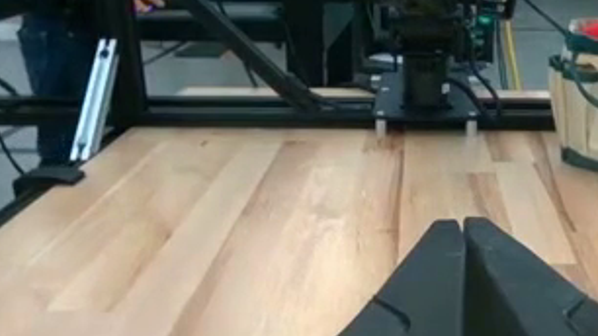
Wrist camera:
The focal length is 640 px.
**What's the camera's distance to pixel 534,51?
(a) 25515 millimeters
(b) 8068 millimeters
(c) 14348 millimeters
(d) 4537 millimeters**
d

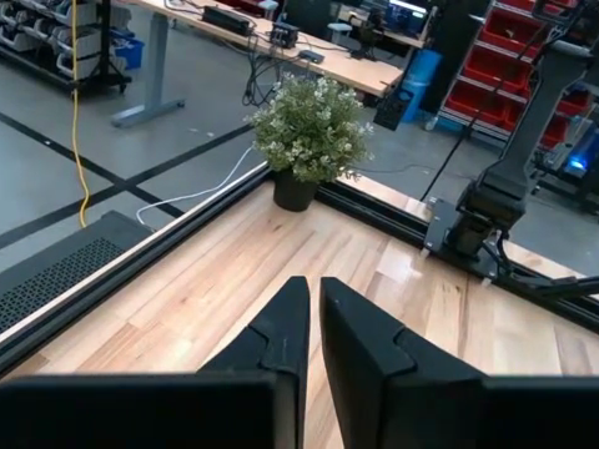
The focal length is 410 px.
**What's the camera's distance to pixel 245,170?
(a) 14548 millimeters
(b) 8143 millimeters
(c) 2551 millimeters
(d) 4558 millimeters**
c

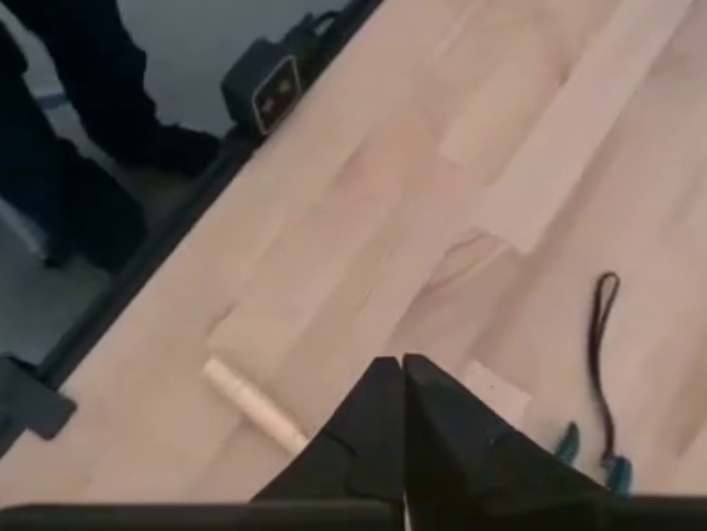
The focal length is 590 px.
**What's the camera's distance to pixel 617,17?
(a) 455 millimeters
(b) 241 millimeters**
a

